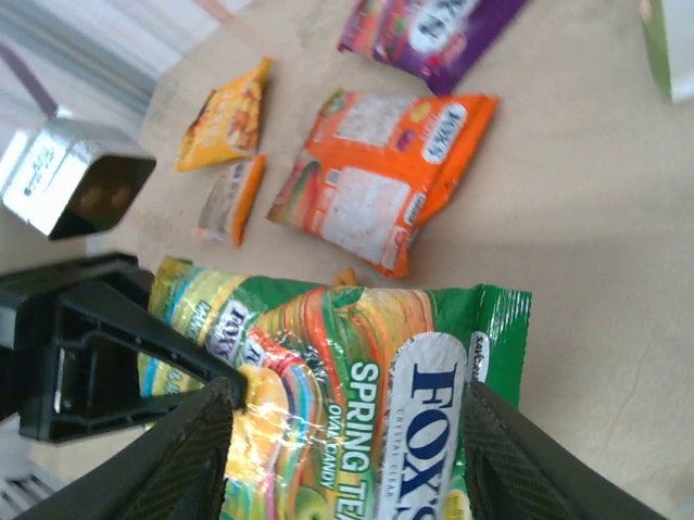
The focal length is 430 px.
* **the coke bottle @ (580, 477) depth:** Coke bottle not found
* **the small brown-orange bar z distance from camera:** 45cm
* **camera-to-spot at (492, 68) distance:** 30cm
* **the yellow-orange packet @ (228, 119) z distance from camera:** 52cm
* **orange-red packet in frame:** True
